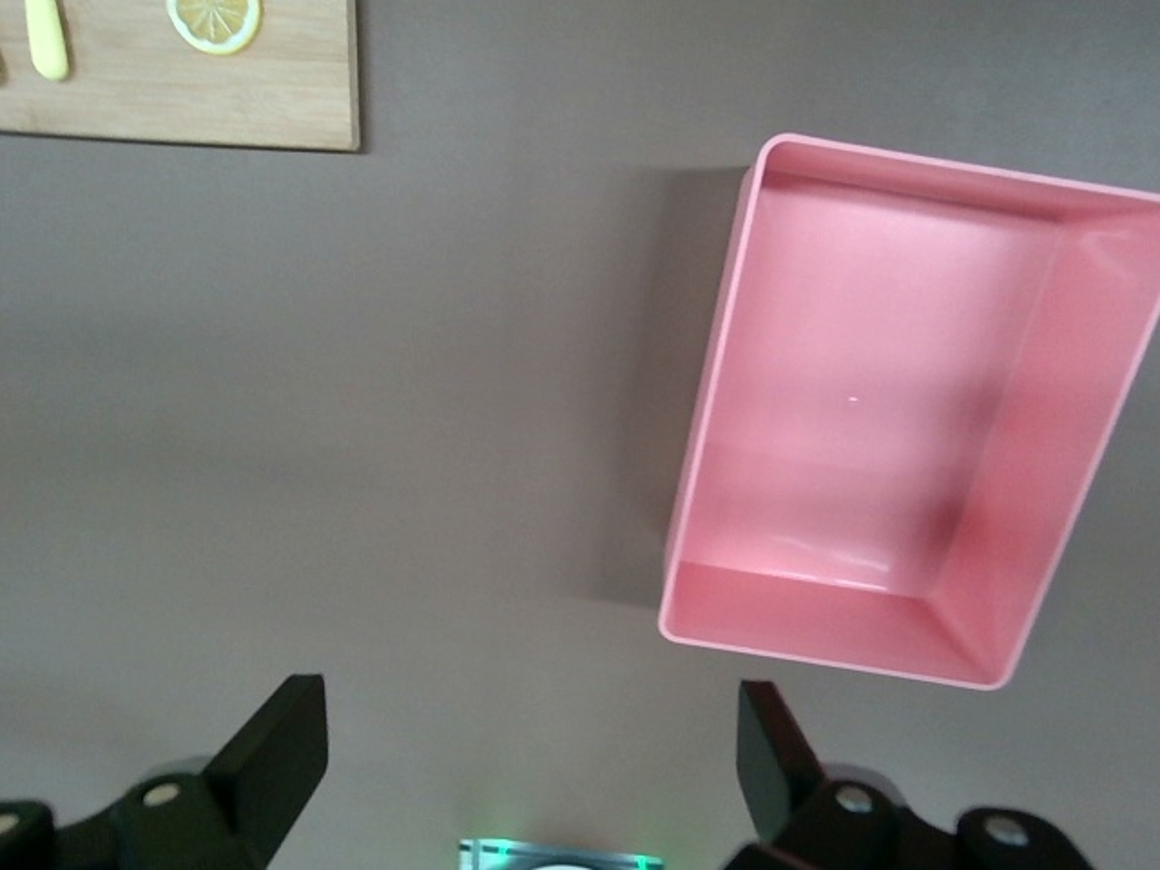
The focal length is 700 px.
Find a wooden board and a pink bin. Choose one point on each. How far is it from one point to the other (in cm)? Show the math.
Wooden board: at (138, 82), depth: about 46.3 cm
Pink bin: at (932, 327), depth: about 49.9 cm
Offset in the image plane: about 56.8 cm
Depth offset = 49.9 - 46.3 = 3.6 cm
Straight-line distance = sqrt(offset in the image plane^2 + depth offset^2) = sqrt(56.8^2 + 3.6^2) = 56.9 cm
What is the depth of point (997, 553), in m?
0.493
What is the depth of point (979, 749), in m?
0.607
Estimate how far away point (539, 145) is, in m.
0.476
